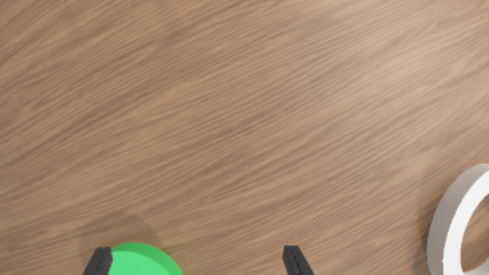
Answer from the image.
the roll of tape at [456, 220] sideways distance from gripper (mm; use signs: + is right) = 175
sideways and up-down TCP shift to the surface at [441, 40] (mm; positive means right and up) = (188, 86)
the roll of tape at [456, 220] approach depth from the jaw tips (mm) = 34
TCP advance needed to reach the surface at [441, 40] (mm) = 97
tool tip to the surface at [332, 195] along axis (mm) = 77
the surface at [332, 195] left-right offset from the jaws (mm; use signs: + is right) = 91
